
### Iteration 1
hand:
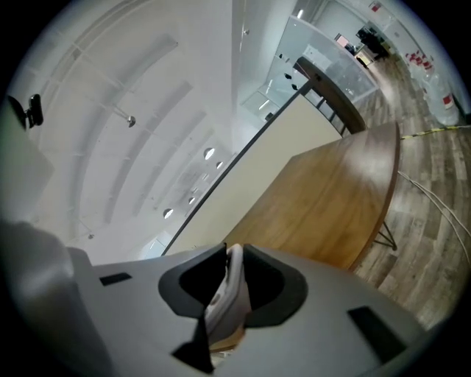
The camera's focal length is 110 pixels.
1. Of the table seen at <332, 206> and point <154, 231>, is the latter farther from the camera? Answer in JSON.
{"value": true}
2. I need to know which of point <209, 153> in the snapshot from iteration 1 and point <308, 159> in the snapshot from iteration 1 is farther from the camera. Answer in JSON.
{"value": "point <209, 153> in the snapshot from iteration 1"}
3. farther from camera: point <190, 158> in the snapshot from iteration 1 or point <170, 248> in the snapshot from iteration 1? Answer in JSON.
{"value": "point <190, 158> in the snapshot from iteration 1"}

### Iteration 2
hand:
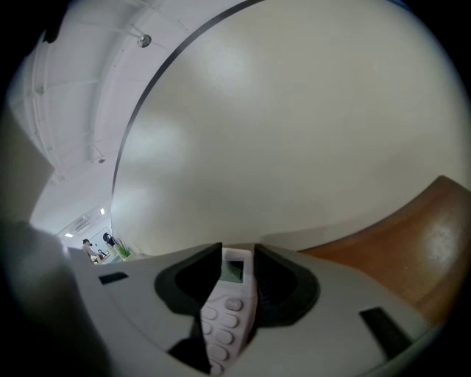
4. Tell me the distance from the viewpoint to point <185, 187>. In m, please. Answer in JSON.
{"value_m": 0.12}
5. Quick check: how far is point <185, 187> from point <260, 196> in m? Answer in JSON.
{"value_m": 0.08}
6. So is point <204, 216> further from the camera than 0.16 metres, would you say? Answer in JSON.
{"value": false}
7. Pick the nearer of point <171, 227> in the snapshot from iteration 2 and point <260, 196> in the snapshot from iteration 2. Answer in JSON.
{"value": "point <260, 196> in the snapshot from iteration 2"}
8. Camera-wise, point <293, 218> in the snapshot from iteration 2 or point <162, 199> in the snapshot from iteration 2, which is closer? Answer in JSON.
{"value": "point <293, 218> in the snapshot from iteration 2"}
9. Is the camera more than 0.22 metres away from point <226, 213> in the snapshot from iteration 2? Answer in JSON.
{"value": false}
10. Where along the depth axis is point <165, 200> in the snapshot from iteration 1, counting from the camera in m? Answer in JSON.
{"value_m": 4.59}
